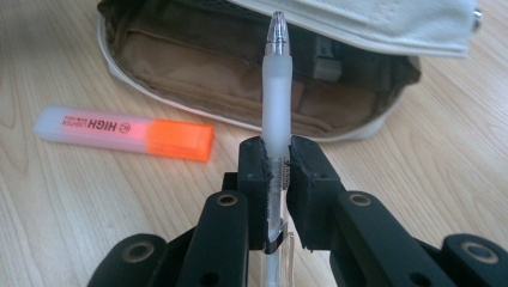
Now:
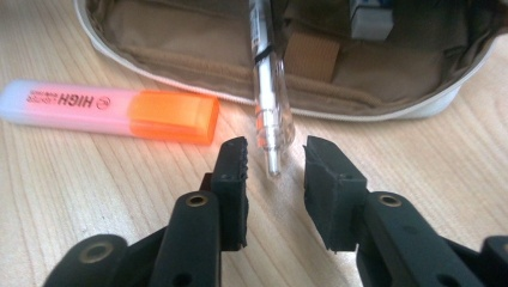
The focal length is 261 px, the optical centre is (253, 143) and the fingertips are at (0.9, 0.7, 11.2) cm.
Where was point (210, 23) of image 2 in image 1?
[205, 58]
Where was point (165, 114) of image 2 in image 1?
[174, 138]
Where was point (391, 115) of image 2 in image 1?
[337, 137]
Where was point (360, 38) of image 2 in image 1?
[319, 79]
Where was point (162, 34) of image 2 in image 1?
[168, 65]
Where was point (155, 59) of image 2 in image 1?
[163, 85]
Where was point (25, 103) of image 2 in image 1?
[61, 126]
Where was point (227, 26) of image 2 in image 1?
[219, 62]
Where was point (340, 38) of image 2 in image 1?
[305, 78]
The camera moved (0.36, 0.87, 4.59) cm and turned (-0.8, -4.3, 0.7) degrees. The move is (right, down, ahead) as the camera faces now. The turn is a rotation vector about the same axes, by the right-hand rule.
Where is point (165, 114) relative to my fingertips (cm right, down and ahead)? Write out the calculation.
Same point in image 1: (174, 138)
Lens distortion: small
Corrected for the turn = (174, 138) rotated by (0.8, 4.3, -0.7) degrees = (195, 135)
Shift in x = 195 - 165 = 30 px
Pixels from centre = 195 - 253 = -58 px
Depth = (focal length * move right - pixels from centre * move ahead) / shift = (261 * 0.36 - (-58) * 4.59) / 30 = (93.96 - (-266.22)) / 30 = 360.18 / 30 = 12.0 cm
Right of the camera = (x - centre x) * depth / focal length = (165 - 253) * 12.0 / 261 = -4.0 cm
Down from the camera = (y - centre y) * depth / focal length = (114 - 143) * 12.0 / 261 = -1.3 cm
Offset = (right, down, depth) - fingertips = (-4.0, -1.3, 12.0) - (0.9, 0.7, 11.2) = (-4.9, -2.0, 0.8) cm
Would the fingertips close on that exact spot? maybe
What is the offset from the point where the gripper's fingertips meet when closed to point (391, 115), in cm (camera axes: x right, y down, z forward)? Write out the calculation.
Same point in image 1: (337, 137)
Lens distortion: small
Corrected for the turn = (337, 137) rotated by (0.8, 4.3, -0.7) degrees = (359, 132)
Shift in x = 359 - 391 = -32 px
Pixels from centre = 359 - 253 = 106 px
Depth = (focal length * move right - pixels from centre * move ahead) / shift = (261 * 0.36 - 106 * 4.59) / (-32) = (93.96 - 486.54) / (-32) = -392.58 / (-32) = 12.3 cm
Right of the camera = (x - centre x) * depth / focal length = (391 - 253) * 12.3 / 261 = 6.5 cm
Down from the camera = (y - centre y) * depth / focal length = (115 - 143) * 12.3 / 261 = -1.3 cm
Offset = (right, down, depth) - fingertips = (6.5, -1.3, 12.3) - (0.9, 0.7, 11.2) = (5.6, -2.0, 1.1) cm
Would the fingertips close on that exact spot? no
